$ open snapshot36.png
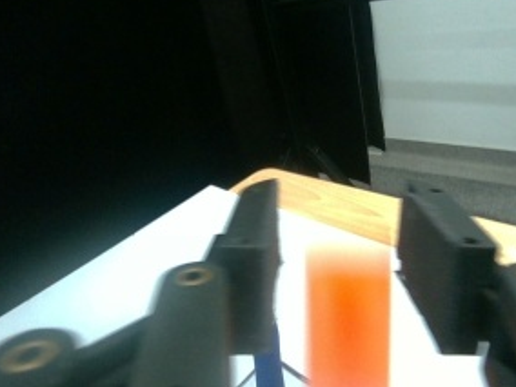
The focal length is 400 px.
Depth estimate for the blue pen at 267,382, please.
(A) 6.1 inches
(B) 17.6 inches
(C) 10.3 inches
A
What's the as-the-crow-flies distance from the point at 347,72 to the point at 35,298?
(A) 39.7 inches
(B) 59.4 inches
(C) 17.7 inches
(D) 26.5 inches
A
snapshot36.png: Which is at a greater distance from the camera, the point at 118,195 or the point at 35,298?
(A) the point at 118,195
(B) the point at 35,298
A
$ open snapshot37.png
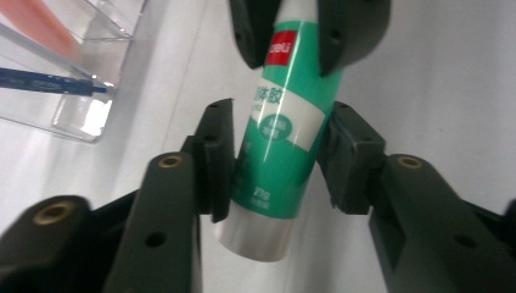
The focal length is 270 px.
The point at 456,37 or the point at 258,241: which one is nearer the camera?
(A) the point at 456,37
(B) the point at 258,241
B
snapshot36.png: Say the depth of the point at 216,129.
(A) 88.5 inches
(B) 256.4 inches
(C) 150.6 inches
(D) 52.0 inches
D
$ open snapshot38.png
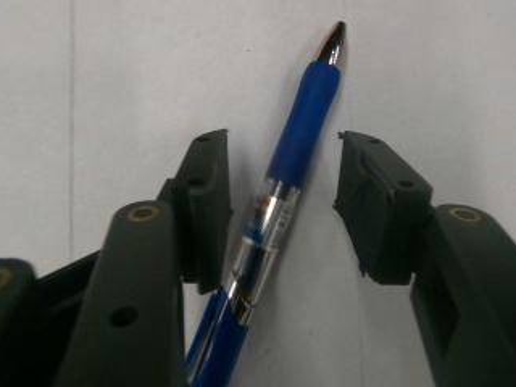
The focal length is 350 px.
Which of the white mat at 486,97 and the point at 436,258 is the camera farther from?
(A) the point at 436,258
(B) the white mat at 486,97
B
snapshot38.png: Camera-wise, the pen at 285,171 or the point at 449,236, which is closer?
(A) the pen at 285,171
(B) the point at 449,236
B
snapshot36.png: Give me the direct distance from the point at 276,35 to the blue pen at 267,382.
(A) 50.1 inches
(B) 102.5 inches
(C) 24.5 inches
A
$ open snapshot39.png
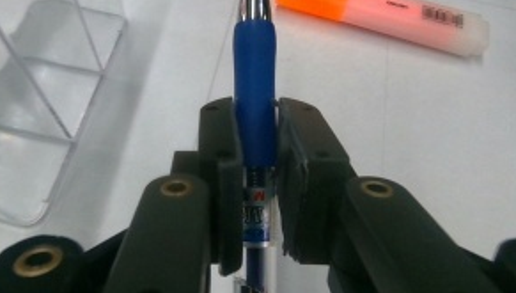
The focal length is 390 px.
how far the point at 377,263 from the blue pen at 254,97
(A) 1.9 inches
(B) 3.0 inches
A
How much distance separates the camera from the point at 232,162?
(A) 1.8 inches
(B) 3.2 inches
B
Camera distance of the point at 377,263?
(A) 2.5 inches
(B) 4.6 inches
A
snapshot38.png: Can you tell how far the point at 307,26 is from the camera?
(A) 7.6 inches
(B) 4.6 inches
B
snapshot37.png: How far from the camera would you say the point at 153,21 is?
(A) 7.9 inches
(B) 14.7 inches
A
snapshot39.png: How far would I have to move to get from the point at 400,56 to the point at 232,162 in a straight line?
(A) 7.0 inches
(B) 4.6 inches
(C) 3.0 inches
A
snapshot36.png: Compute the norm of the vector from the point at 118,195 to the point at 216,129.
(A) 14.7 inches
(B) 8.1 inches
A
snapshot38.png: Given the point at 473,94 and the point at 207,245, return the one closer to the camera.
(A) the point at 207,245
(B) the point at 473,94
A
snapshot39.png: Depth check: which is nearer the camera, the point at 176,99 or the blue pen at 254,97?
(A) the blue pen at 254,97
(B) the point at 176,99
A
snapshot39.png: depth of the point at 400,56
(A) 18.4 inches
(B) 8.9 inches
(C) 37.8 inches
B
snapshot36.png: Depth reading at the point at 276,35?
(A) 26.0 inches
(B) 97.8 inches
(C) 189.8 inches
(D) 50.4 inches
D
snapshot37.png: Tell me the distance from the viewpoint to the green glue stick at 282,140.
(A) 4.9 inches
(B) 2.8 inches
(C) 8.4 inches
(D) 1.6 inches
B
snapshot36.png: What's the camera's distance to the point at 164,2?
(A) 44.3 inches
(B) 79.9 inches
A
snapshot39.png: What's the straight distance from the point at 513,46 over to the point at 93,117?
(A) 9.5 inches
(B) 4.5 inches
A
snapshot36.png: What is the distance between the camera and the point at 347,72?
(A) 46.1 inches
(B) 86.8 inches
A
